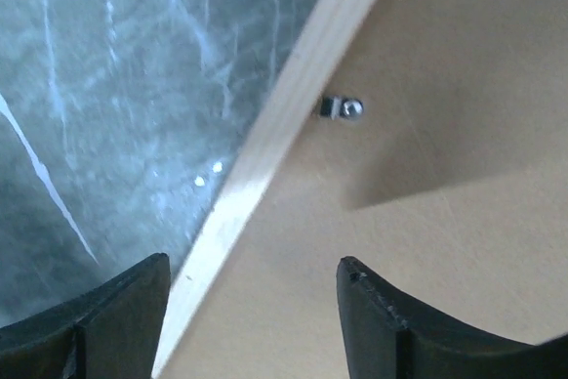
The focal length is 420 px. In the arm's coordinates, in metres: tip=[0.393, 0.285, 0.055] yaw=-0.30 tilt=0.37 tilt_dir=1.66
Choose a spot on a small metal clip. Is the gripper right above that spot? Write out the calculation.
Small metal clip: pixel (338, 106)
Spot straight below the gripper: (268, 212)
Offset right in the picture ≈ 0.026 m
Offset up in the picture ≈ 0.046 m
Picture right, in the arm's axes = (cos(yaw), sin(yaw)) = (cos(-0.30), sin(-0.30)) = (0.955, -0.296)
Picture up, in the arm's axes = (-sin(yaw), cos(yaw)) = (0.296, 0.955)
Move = offset right × picture right + offset up × picture up = 0.026 × (0.955, -0.296) + 0.046 × (0.296, 0.955) = (0.038, 0.036) m
Goal = tip + move = (0.393, 0.285) + (0.038, 0.036) = (0.431, 0.321) m
Distance to move = √(0.038² + 0.036²) = 0.052 m
Lined up (within 0.02 m)? 0.052 ≥ 0.02, so no
